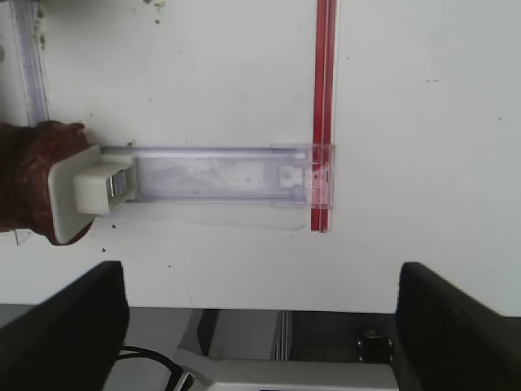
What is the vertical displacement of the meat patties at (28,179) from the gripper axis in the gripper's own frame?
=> Up: 0.4 inches
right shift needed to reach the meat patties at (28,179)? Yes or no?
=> No
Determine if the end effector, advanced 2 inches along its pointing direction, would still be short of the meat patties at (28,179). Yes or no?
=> Yes
